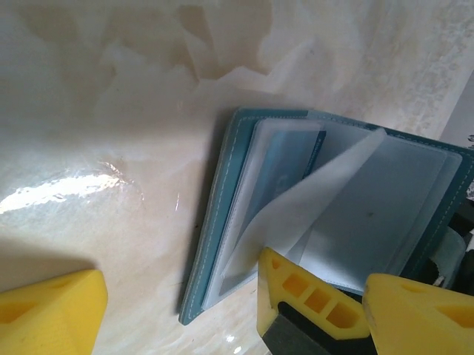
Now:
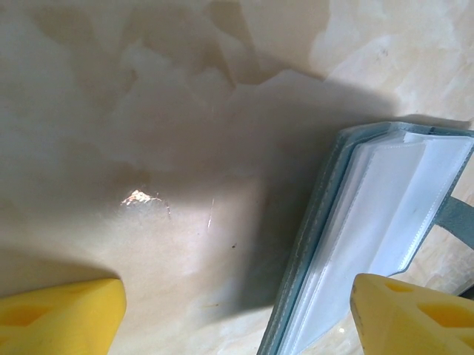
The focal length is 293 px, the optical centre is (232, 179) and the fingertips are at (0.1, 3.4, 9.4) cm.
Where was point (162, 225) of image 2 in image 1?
[136, 211]
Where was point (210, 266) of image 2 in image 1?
[177, 246]
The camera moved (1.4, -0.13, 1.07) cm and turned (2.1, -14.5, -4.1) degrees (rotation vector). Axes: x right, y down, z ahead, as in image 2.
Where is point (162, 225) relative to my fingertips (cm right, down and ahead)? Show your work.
Same point in image 1: (136, 211)
Lens distortion: small
Without the rotation = (136, 211) rotated by (-2.1, 14.5, 4.1) degrees = (211, 216)
Disparity in x = 211 - 162 = 49 px
Pixels from centre = 211 - 232 = -21 px
Depth = (focal length × move right - pixels from centre × move ahead) / disparity = (293 × 1.4 - (-21) × 1.07) / 49 = (410.2 - (-22.47)) / 49 = 432.67 / 49 = 8.8 cm
Right of the camera = (x - centre x) × depth / focal length = (162 - 232) × 8.8 / 293 = -2.1 cm
Down from the camera = (y - centre y) × depth / focal length = (225 - 179) × 8.8 / 293 = 1.4 cm
Offset = (right, down, depth) - fingertips = (-2.1, 1.4, 8.8) - (0.1, 3.4, 9.4) = (-2.2, -2.0, -0.6) cm
Between the fingers? no
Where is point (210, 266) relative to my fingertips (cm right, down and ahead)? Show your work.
Same point in image 1: (177, 246)
Lens distortion: small
Without the rotation = (177, 246) rotated by (-2.1, 14.5, 4.1) degrees = (247, 255)
Disparity in x = 247 - 210 = 37 px
Pixels from centre = 247 - 232 = 15 px
Depth = (focal length × move right - pixels from centre × move ahead) / disparity = (293 × 1.4 - 15 × 1.07) / 37 = (410.2 - 16.05) / 37 = 394.15 / 37 = 10.7 cm
Right of the camera = (x - centre x) × depth / focal length = (210 - 232) × 10.7 / 293 = -0.8 cm
Down from the camera = (y - centre y) × depth / focal length = (266 - 179) × 10.7 / 293 = 3.2 cm
Offset = (right, down, depth) - fingertips = (-0.8, 3.2, 10.7) - (0.1, 3.4, 9.4) = (-0.9, -0.2, 1.3) cm
Between the fingers? maybe
